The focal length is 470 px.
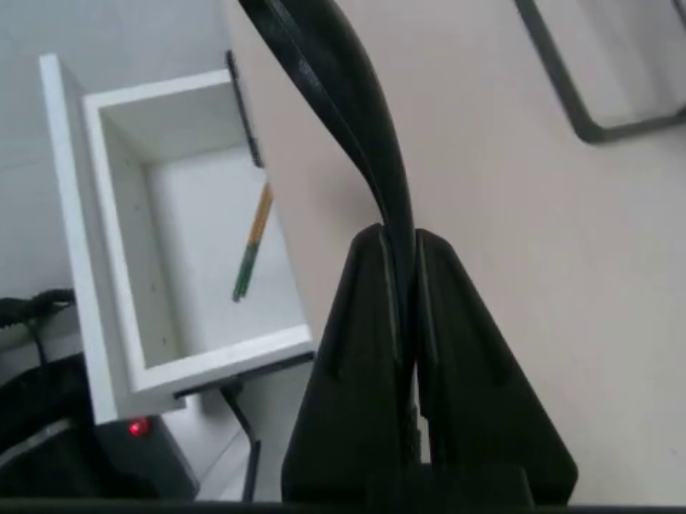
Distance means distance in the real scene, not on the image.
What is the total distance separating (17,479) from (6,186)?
1.990ft

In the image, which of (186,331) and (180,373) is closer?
(180,373)

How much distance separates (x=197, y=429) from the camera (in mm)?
690

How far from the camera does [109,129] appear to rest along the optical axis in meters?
0.546

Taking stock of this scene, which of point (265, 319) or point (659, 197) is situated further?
point (265, 319)

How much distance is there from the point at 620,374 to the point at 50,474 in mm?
778

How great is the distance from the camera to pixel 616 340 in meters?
0.217

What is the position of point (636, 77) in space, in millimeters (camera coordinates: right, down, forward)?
(172, -105, 261)

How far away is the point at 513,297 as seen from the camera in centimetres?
21.5

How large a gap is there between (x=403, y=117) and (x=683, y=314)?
0.571ft

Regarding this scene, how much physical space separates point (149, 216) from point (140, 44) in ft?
2.190

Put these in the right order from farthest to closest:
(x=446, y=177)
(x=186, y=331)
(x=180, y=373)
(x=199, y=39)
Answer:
(x=199, y=39), (x=186, y=331), (x=180, y=373), (x=446, y=177)

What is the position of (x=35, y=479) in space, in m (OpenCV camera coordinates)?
(-0.441, 0.320, 0.686)

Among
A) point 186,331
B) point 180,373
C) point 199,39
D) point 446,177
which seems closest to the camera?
point 446,177

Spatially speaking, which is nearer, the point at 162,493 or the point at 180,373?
the point at 180,373

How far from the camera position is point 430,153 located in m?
0.231

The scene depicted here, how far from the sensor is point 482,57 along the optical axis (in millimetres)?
251

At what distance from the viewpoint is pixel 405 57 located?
24.6 centimetres

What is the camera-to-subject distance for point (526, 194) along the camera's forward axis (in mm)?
232

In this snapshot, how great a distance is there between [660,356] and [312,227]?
0.180 meters

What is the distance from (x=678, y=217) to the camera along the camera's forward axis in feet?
0.793

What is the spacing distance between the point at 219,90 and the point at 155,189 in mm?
172

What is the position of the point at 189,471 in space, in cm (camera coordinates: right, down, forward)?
(-22.0, 31.0, 68.0)
